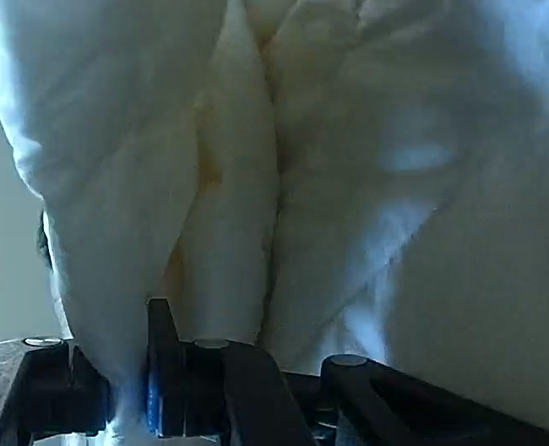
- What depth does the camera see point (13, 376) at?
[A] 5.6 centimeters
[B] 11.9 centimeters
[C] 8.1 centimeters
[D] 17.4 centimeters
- C
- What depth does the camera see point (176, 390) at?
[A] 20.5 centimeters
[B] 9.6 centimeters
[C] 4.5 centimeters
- B
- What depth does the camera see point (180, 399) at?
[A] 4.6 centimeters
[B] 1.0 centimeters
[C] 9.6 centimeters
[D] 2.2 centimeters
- C
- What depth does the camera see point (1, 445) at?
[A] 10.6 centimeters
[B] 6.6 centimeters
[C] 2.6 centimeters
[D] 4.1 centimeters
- B
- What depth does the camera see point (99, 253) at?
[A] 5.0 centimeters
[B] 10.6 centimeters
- B
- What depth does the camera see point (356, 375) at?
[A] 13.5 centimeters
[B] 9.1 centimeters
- B
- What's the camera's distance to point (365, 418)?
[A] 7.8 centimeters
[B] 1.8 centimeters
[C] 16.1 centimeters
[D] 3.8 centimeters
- A
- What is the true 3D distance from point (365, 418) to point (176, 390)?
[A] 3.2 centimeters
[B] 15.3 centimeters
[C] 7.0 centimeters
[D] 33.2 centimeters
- A
